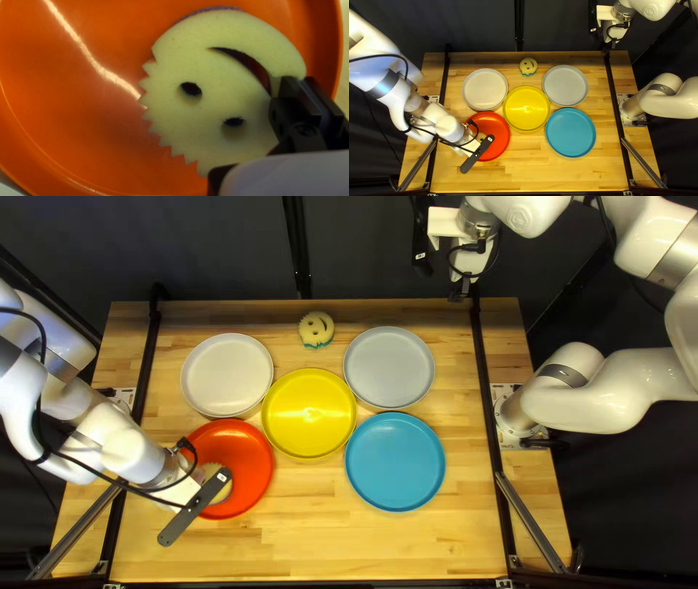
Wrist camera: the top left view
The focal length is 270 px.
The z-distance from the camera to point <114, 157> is 9 inches.
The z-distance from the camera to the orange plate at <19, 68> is 8 inches.
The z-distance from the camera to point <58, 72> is 8 inches.
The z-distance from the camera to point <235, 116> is 7 inches.
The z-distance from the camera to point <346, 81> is 8 inches.
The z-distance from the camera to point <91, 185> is 9 inches.
